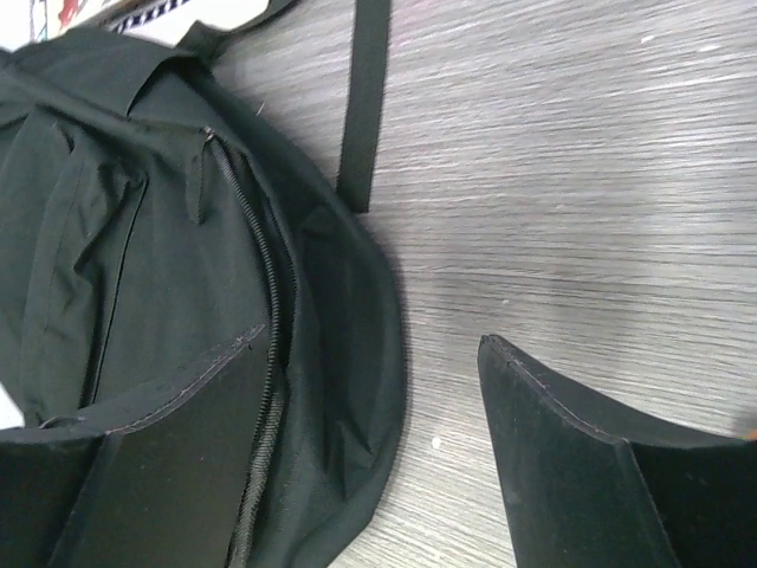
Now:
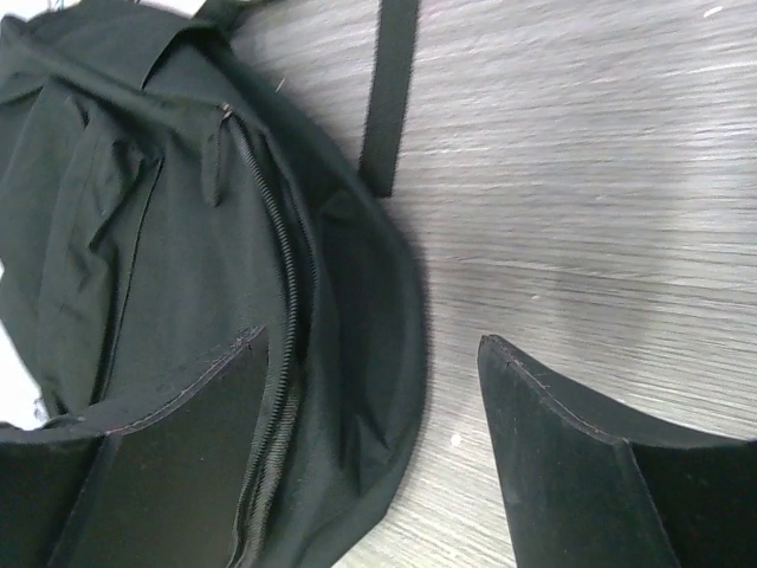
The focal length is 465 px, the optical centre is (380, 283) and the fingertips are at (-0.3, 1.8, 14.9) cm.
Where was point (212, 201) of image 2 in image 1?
[196, 220]
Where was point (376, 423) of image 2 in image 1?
[359, 428]
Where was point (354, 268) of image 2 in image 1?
[334, 279]
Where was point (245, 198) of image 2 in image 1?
[228, 215]
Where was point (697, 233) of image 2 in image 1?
[646, 236]
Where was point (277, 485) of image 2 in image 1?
[263, 490]
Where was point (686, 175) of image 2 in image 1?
[633, 184]
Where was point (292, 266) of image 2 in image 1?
[274, 277]
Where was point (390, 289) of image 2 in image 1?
[369, 299]
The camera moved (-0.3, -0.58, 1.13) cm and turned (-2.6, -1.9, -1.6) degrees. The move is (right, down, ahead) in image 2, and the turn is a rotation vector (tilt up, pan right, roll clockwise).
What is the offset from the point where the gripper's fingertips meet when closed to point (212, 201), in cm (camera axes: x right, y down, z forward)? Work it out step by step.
In image 1: (196, 220)
Lens distortion: small
With the camera's turn undone = (196, 220) rotated by (2.6, 1.9, 1.6) degrees = (214, 194)
Shift in y = 194 - 201 = -7 px, too small to triangulate
Depth ~ 24.2 cm
Right of the camera = (x - centre x) * depth / focal length = (212 - 380) * 24.2 / 465 = -8.7 cm
Down from the camera = (y - centre y) * depth / focal length = (201 - 283) * 24.2 / 465 = -4.3 cm
Offset = (right, down, depth) - fingertips = (-8.7, -4.3, 24.2) - (-0.3, 1.8, 14.9) = (-8.4, -6.1, 9.3) cm
Between the fingers? no
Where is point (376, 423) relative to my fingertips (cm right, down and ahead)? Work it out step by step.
In image 1: (359, 428)
Lens distortion: small
With the camera's turn undone = (359, 428) rotated by (2.6, 1.9, 1.6) degrees = (371, 405)
Shift in y = 405 - 423 = -18 px
Pixels from centre = 405 - 283 = 122 px
Depth = (focal length * move down - pixels from centre * move ahead) / shift = (465 * (-0.58) - 122 * 1.13) / (-18) = (-269.7 - 137.86) / (-18) = -407.56 / (-18) = 22.6 cm
Right of the camera = (x - centre x) * depth / focal length = (376 - 380) * 22.6 / 465 = -0.2 cm
Down from the camera = (y - centre y) * depth / focal length = (423 - 283) * 22.6 / 465 = 6.8 cm
Offset = (right, down, depth) - fingertips = (-0.2, 6.8, 22.6) - (-0.3, 1.8, 14.9) = (0.1, 5.0, 7.7) cm
Between the fingers? no
